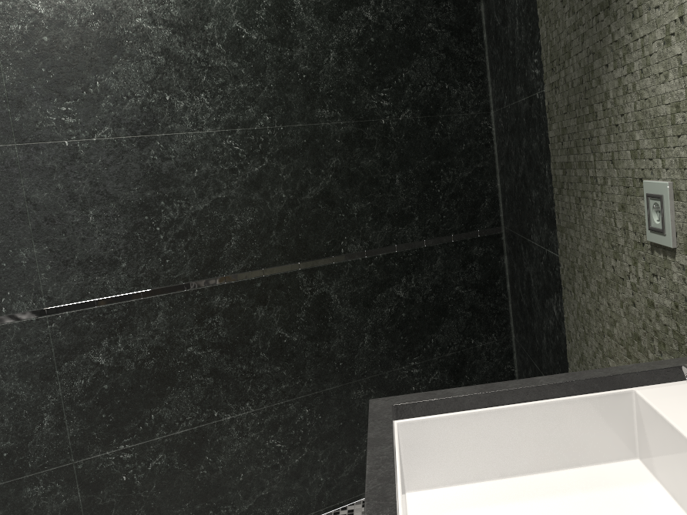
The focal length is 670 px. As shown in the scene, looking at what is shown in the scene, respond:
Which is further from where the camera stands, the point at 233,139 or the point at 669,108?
the point at 233,139

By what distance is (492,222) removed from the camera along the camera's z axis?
316cm

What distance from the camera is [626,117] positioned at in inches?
55.3

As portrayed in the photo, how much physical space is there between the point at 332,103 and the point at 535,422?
6.41 ft

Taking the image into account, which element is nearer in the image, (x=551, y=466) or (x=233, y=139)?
(x=551, y=466)

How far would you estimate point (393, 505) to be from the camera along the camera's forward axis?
2.62 ft

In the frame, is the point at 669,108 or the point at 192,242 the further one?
the point at 192,242

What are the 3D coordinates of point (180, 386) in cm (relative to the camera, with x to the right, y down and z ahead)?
(-60, 48, 265)

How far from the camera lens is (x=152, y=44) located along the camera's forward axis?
252 centimetres

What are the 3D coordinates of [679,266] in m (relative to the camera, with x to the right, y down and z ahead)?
(0.65, 0.02, 1.22)

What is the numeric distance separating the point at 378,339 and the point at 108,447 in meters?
1.10

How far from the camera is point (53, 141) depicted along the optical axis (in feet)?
7.95

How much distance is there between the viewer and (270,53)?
8.80 feet

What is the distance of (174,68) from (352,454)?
1714 mm

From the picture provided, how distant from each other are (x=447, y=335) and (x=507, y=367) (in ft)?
1.32

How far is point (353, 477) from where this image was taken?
2.97 m

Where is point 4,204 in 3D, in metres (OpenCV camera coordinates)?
(-1.09, -0.18, 2.39)

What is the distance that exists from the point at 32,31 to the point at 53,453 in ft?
4.64

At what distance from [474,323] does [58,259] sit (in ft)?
5.73

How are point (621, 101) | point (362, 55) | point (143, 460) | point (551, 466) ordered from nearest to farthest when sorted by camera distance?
point (551, 466)
point (621, 101)
point (143, 460)
point (362, 55)

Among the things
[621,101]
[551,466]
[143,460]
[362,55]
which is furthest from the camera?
[362,55]

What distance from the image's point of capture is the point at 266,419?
2793 mm

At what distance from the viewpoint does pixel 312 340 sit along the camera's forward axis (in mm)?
2844
